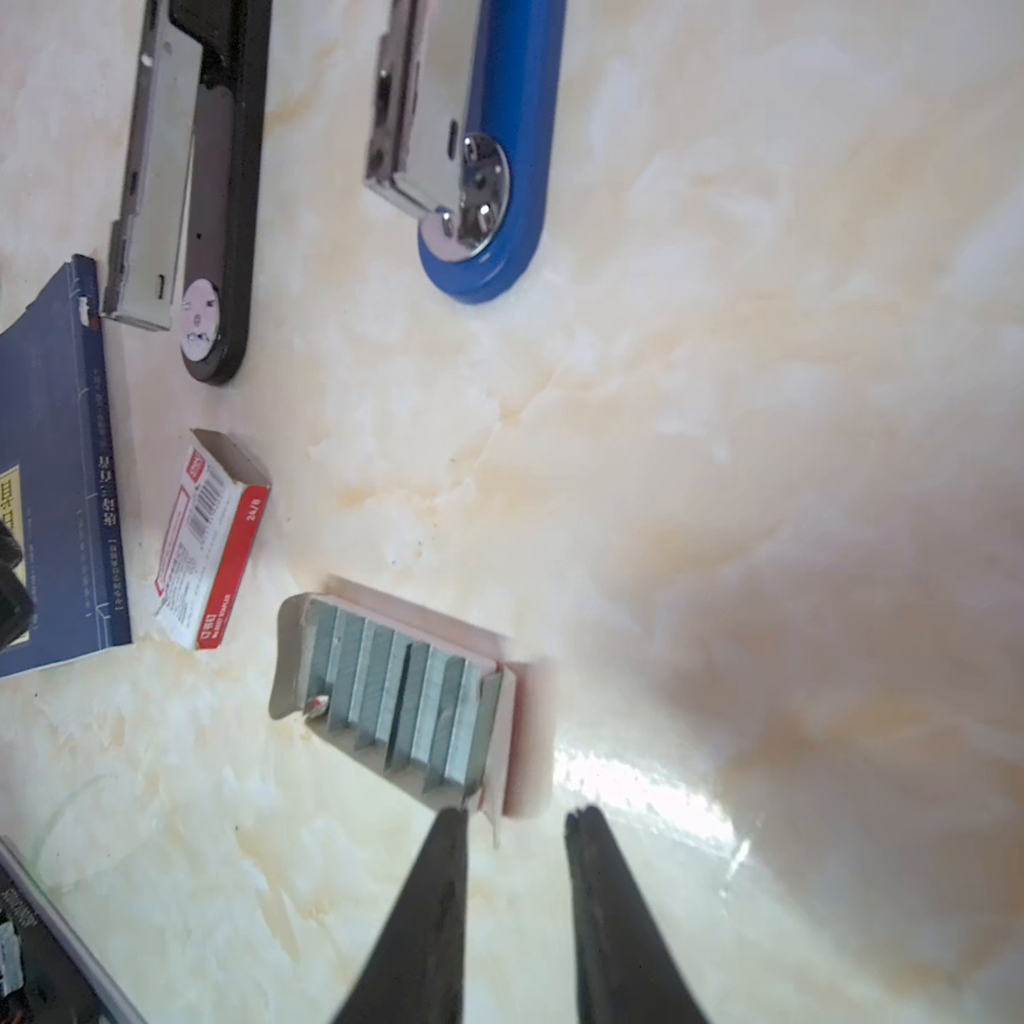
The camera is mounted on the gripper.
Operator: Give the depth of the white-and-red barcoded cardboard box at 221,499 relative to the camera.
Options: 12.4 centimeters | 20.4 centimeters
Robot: 20.4 centimeters
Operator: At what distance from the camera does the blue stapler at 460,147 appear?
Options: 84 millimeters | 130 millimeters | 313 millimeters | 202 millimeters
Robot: 130 millimeters
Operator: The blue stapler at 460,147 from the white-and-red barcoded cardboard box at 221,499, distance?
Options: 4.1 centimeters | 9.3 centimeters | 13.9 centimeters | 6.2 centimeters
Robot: 13.9 centimeters
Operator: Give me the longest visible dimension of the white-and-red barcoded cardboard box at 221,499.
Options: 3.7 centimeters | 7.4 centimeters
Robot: 7.4 centimeters
